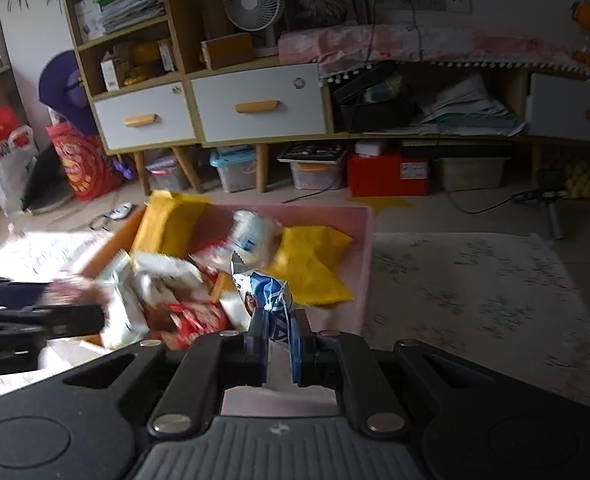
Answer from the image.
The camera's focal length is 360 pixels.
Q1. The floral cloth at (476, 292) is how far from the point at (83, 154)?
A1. 1382mm

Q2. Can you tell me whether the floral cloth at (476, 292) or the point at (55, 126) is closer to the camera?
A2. the floral cloth at (476, 292)

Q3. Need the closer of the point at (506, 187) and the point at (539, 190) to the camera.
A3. the point at (539, 190)

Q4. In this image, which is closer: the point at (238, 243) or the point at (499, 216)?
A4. the point at (238, 243)

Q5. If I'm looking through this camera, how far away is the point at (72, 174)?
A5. 1239mm

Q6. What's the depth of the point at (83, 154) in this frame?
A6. 1193mm

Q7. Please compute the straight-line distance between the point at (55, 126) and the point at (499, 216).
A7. 1552mm

